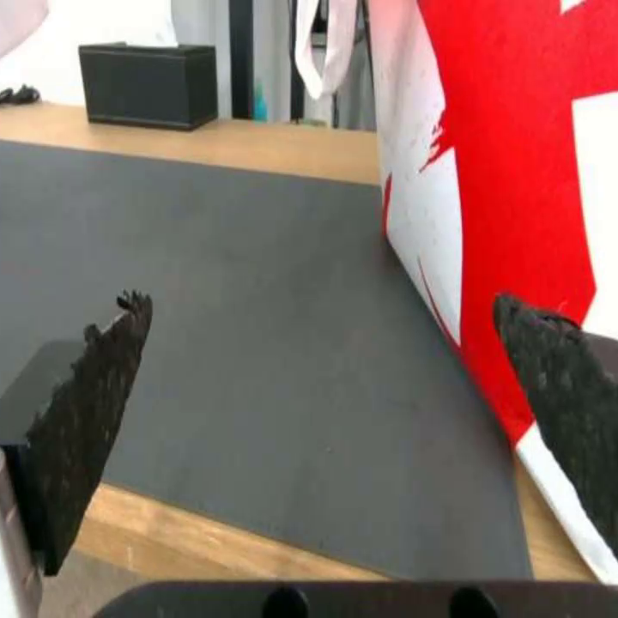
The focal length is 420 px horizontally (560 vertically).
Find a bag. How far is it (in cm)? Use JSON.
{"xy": [539, 123], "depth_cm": 14.7}
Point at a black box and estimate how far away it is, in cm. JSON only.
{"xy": [148, 87], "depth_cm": 70.1}
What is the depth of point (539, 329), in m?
0.11
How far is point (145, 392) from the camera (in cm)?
24.9
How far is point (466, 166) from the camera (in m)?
0.18
